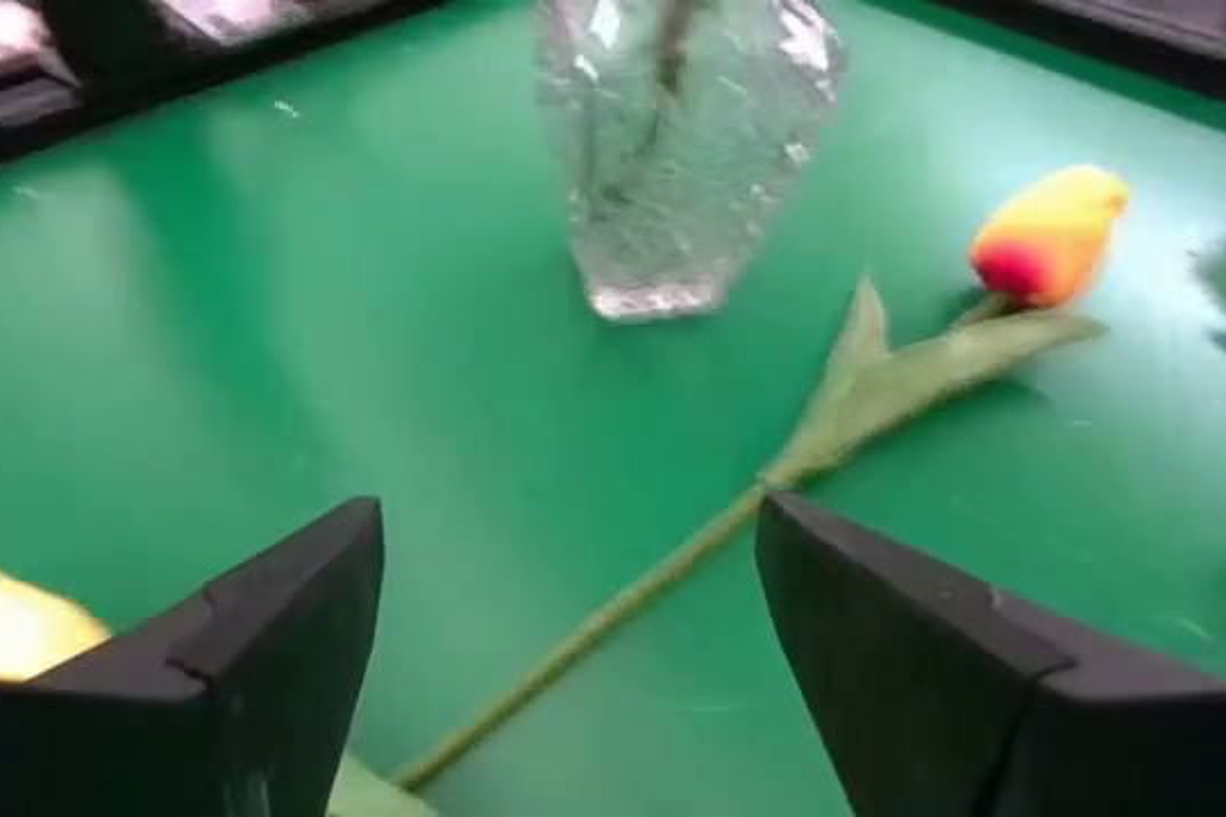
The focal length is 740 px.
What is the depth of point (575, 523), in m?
0.200
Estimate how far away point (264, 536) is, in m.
0.202
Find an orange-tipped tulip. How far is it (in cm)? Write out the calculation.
Location: (1050, 234)
Opposite edges: (1015, 300), (1078, 166)
Span in pixels = √((1078 − 1015)² + (300 − 166)²) = 148 px
Actual span ≈ 4.6 cm
Depth = focal length × actual span / span in pixels = 740 × 4.6 / 148 = 23.0 cm
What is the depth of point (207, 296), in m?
0.267
